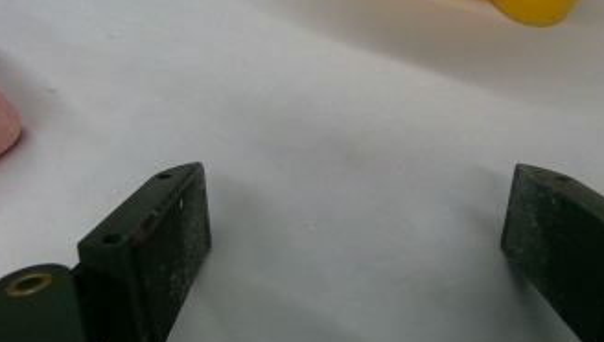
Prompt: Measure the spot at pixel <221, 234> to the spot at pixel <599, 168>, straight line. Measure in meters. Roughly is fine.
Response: 0.11 m

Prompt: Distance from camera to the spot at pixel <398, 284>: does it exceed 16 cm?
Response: nope

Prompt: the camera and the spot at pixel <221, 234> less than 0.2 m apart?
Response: yep

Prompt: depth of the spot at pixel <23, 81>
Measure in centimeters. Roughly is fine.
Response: 13 cm

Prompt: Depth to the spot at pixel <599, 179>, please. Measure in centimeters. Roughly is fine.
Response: 11 cm

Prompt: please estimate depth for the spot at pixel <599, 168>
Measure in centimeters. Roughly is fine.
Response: 11 cm

